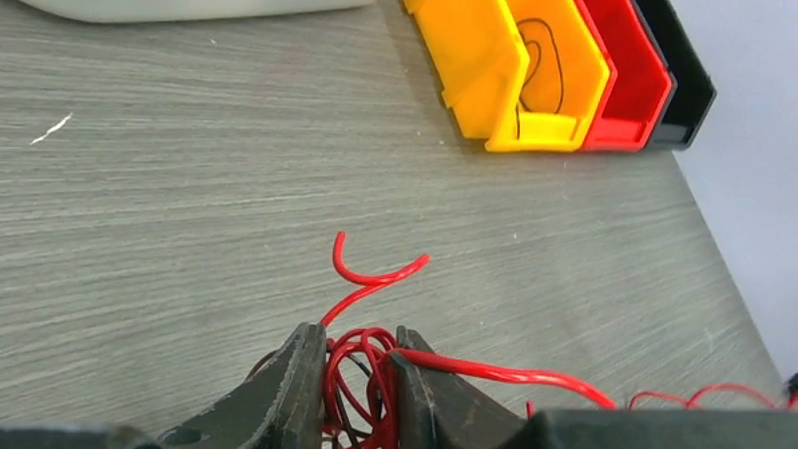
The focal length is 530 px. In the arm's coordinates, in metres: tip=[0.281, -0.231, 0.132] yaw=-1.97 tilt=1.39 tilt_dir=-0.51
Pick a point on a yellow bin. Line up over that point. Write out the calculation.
Yellow bin: pixel (523, 70)
Going straight down, the gripper lands at: (225, 418)
Offset right in the picture: about 0.147 m
Offset up in the picture: about 0.233 m
Picture right, in the arm's axes = (cos(yaw), sin(yaw)) = (cos(-1.97), sin(-1.97)) = (-0.389, -0.921)
Picture up, in the arm's axes = (-sin(yaw), cos(yaw)) = (0.921, -0.389)
Move = offset right * picture right + offset up * picture up = 0.147 * (-0.389, -0.921) + 0.233 * (0.921, -0.389) = (0.157, -0.226) m
Target = tip + move = (0.281, -0.231) + (0.157, -0.226) = (0.438, -0.457) m
Length of the move = sqrt(0.157^2 + (-0.226)^2) = 0.275 m
Lined up already (within 0.02 m)? 0.275 >= 0.02, so no
